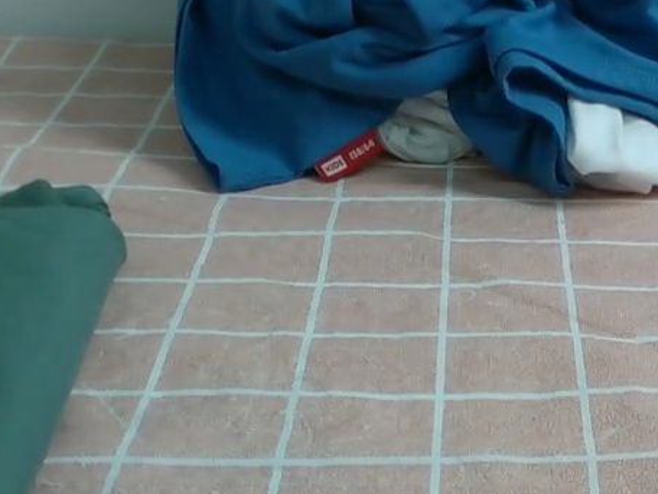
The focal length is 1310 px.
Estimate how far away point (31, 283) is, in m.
0.425
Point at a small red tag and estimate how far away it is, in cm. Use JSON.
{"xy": [348, 158], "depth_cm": 58.8}
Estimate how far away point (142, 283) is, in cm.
49.9
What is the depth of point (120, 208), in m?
0.554
